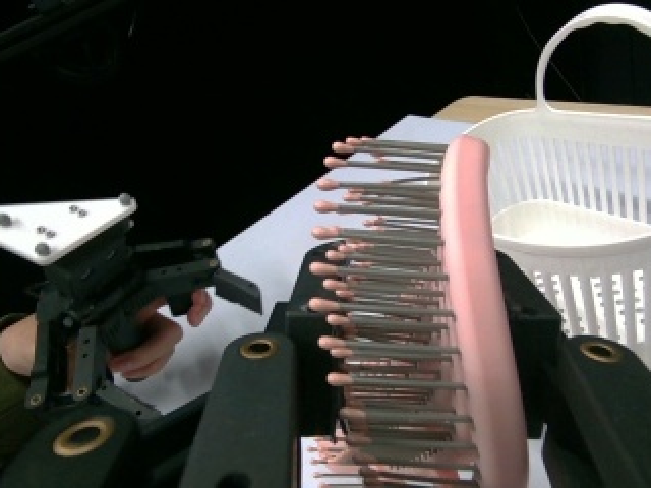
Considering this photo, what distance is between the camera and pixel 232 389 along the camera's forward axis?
6.3 centimetres

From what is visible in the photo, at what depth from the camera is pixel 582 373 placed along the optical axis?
0.062 m

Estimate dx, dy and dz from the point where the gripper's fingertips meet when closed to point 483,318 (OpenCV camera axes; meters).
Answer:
(0.007, 0.005, -0.044)

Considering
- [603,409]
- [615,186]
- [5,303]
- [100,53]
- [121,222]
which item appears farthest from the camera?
[5,303]

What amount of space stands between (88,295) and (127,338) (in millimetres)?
41

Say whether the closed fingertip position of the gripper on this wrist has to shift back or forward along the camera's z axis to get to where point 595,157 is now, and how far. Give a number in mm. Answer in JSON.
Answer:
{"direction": "forward", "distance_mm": 142}

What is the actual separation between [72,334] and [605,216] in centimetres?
34.3

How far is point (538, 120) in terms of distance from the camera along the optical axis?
270 millimetres

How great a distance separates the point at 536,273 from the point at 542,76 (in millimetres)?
129

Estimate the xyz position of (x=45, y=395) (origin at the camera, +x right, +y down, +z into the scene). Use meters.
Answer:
(-0.150, 0.082, 0.249)

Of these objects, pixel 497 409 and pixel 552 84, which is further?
pixel 552 84

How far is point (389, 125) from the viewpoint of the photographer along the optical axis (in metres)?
1.221

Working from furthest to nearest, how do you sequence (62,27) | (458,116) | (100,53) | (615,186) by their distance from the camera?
1. (100,53)
2. (62,27)
3. (458,116)
4. (615,186)

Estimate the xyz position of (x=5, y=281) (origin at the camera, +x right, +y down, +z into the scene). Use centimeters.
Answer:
(-65.2, 7.7, 95.3)

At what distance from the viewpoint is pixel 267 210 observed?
3.789 ft

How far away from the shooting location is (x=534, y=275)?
19.6cm

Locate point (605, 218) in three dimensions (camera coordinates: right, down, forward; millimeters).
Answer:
(181, -16, 271)

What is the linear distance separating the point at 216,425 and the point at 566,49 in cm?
146.7

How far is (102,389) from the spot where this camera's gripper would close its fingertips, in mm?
219

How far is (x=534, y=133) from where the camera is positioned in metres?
0.277

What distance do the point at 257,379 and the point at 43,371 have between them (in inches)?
9.76

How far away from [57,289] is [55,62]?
2.488 feet

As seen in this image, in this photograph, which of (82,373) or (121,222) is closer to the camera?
(82,373)

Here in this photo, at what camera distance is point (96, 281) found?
0.954 feet

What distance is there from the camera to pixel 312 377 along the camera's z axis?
0.255ft

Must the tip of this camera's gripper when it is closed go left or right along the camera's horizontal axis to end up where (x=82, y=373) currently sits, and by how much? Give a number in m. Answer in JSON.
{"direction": "left", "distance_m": 0.153}

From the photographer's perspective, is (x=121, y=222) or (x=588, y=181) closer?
(x=588, y=181)
